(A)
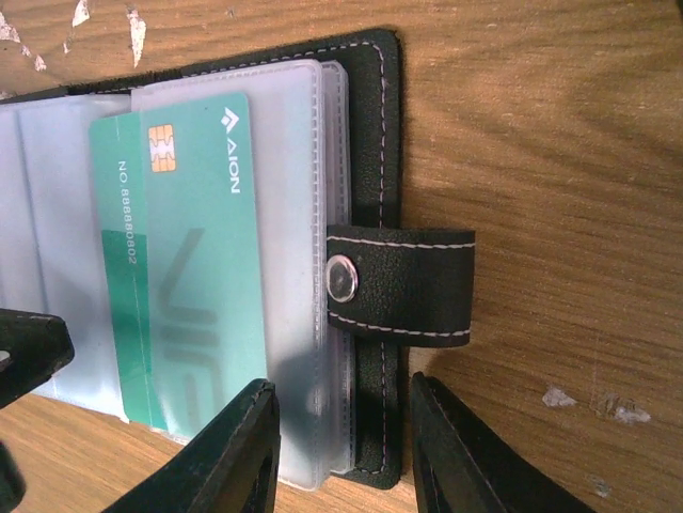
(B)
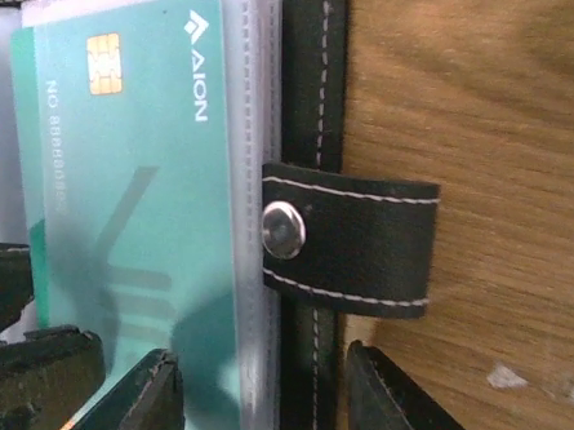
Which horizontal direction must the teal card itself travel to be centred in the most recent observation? right
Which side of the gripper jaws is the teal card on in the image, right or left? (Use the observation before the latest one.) left
